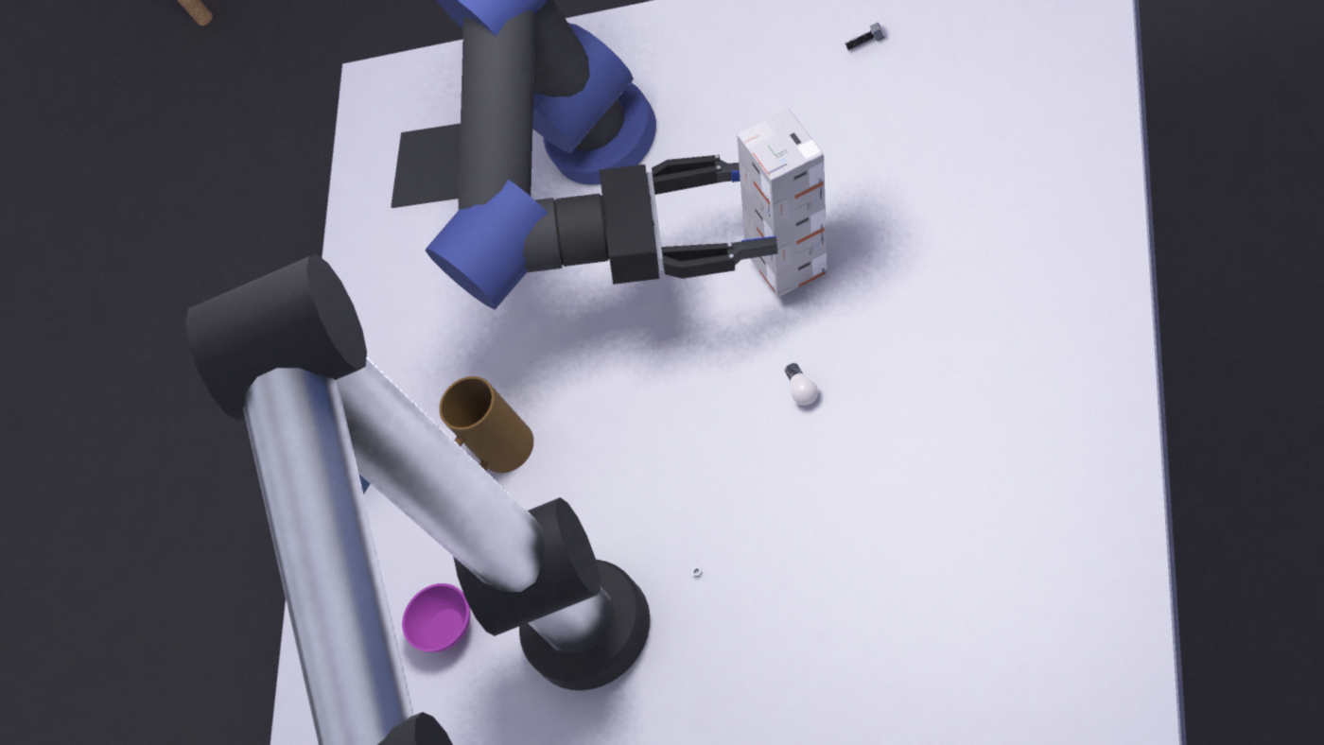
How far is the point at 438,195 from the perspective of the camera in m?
3.289

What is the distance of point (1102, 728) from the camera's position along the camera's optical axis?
8.761ft

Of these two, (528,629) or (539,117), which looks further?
(539,117)

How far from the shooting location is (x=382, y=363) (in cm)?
320.5

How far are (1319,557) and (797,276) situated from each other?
80.9 cm

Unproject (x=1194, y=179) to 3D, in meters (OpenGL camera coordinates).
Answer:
(0.713, 0.259, -3.662)

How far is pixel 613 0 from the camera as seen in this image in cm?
418.2

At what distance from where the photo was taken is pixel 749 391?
9.845 ft

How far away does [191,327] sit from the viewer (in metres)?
2.300

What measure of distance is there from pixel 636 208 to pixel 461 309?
1.155ft

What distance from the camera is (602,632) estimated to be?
2.876 metres

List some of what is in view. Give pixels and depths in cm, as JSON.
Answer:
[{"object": "mug", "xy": [486, 424], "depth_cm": 298.4}, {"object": "tile", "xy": [427, 166], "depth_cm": 331.6}]

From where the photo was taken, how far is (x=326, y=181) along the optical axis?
13.853 ft

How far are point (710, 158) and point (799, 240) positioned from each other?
13.5 cm

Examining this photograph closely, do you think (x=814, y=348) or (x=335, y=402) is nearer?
(x=335, y=402)

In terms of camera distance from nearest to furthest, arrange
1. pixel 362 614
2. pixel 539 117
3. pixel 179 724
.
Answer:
pixel 362 614
pixel 539 117
pixel 179 724

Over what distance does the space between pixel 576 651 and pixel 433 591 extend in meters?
0.207

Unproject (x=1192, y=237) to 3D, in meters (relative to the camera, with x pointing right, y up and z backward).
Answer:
(0.702, 0.178, -3.622)
